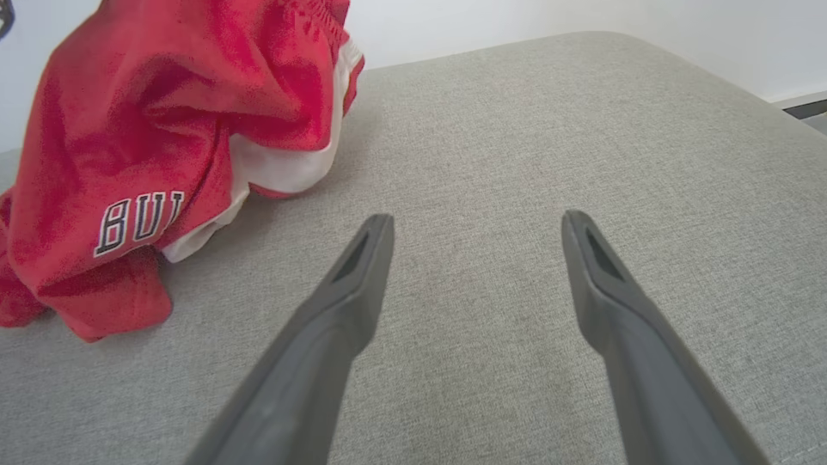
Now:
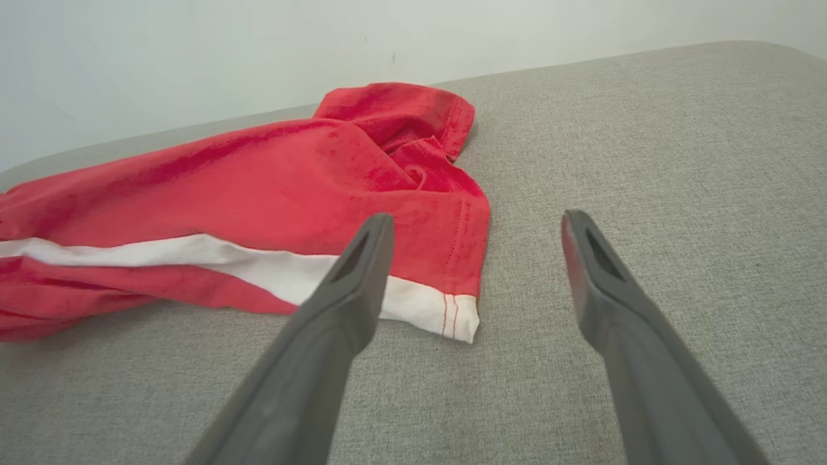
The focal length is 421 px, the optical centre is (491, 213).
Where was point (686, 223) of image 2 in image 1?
[523, 204]
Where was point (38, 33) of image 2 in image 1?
out of view
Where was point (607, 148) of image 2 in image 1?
[459, 140]
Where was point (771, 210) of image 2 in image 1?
[594, 185]
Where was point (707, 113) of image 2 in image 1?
[550, 101]
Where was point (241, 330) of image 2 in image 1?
[81, 363]
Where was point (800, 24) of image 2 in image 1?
[646, 13]
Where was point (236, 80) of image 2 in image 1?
hidden
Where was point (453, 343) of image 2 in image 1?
hidden
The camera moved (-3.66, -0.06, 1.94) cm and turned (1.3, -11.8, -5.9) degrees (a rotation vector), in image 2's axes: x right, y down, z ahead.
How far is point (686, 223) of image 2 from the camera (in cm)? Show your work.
Same point in image 1: (523, 204)
Lens distortion: small
With the camera's turn undone = (523, 204) rotated by (-1.3, 11.8, 5.9) degrees = (613, 221)
Parallax in x = 613 - 686 = -73 px
Pixels from centre = 613 - 491 = 122 px
Depth = (focal length * move right - pixels from centre * move ahead) / parallax = (421 * (-3.66) - 122 * 1.94) / (-73) = (-1540.86 - 236.68) / (-73) = -1777.54 / (-73) = 24.3 cm
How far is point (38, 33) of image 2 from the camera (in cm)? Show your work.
Same point in image 1: out of view, so can't triangulate
Depth ~ 62.5 cm
